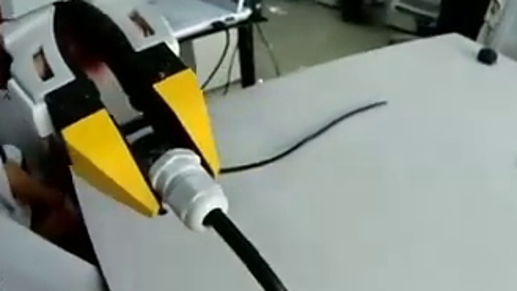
The real-world width of the gland is close to 2 centimeters.
